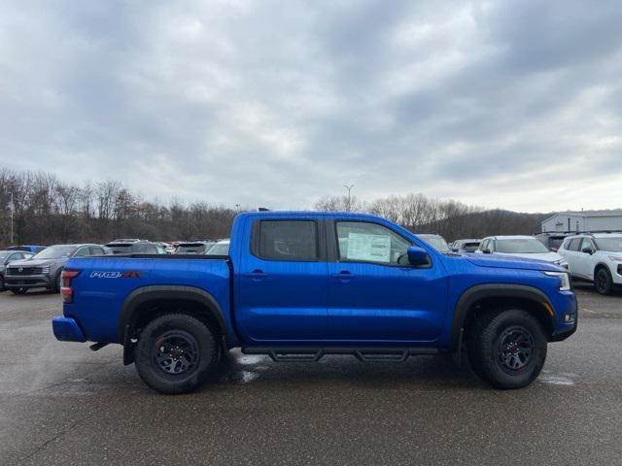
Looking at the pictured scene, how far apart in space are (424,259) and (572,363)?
2.85 metres

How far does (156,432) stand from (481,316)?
11.6 feet

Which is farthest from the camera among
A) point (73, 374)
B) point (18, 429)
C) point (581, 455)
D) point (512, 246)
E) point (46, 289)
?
point (46, 289)

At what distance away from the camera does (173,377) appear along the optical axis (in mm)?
4574

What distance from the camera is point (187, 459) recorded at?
322 centimetres

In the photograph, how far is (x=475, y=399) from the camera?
4320 millimetres

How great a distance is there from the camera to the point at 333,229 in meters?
4.73

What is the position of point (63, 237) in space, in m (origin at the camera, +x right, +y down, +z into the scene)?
(-40.56, 0.72, 68.75)

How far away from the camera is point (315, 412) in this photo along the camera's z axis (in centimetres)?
406

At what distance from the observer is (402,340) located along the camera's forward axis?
15.0ft

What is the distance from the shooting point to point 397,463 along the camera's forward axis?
10.2ft

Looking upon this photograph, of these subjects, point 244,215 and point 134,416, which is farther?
point 244,215

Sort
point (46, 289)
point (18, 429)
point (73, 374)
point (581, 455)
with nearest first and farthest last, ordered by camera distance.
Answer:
point (581, 455), point (18, 429), point (73, 374), point (46, 289)

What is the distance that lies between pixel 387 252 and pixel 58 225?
76.5 m

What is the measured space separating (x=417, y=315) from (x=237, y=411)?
2084mm

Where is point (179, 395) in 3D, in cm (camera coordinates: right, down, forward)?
(-143, 177, 455)

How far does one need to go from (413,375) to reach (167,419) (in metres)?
2.88

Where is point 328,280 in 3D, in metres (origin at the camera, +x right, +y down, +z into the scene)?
(0.19, 0.51, 4.50)

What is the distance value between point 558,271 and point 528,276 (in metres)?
0.43

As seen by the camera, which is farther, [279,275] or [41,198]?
[41,198]

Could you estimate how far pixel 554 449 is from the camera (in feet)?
10.9

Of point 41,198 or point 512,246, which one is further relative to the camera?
point 41,198

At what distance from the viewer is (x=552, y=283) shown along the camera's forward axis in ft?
15.1
